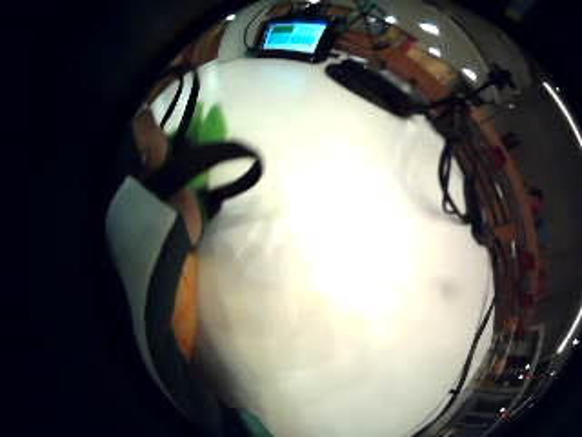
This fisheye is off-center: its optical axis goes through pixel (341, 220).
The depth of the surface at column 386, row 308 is 6 cm.
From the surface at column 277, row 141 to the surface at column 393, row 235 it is 8 cm.
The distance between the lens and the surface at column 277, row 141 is 6 cm.
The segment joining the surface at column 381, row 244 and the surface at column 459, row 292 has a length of 9 cm.
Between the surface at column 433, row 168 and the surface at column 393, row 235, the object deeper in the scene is the surface at column 433, row 168.
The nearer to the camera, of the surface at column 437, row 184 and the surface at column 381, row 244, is the surface at column 381, row 244.
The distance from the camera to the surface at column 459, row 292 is 9 cm.
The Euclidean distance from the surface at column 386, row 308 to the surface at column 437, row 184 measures 10 cm.
